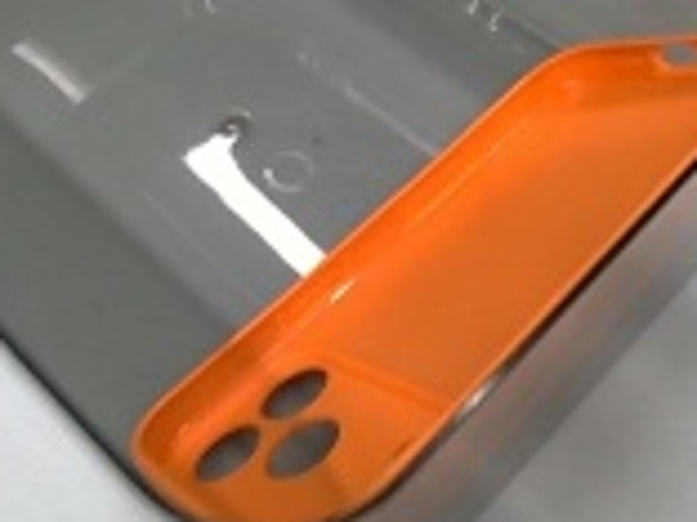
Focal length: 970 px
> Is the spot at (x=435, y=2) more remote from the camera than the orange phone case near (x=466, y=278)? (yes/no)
Yes.
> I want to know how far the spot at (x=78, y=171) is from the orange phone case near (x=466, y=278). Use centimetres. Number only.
10.7
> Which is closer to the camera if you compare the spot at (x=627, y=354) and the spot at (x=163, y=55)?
spot at (x=627, y=354)
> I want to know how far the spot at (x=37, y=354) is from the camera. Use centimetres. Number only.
23.0
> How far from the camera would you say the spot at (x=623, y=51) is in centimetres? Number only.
24.3
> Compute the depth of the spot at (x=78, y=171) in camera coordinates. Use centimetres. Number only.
25.5
